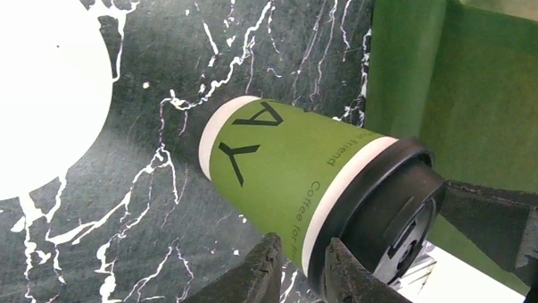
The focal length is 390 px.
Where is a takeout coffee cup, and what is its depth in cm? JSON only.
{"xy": [321, 180], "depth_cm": 16.3}
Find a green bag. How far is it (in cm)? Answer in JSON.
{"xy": [531, 68], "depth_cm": 22.5}
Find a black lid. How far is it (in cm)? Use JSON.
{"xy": [382, 216], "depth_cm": 15.4}
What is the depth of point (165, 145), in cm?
20.5
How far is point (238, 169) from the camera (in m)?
0.20
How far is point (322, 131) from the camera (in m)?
0.18
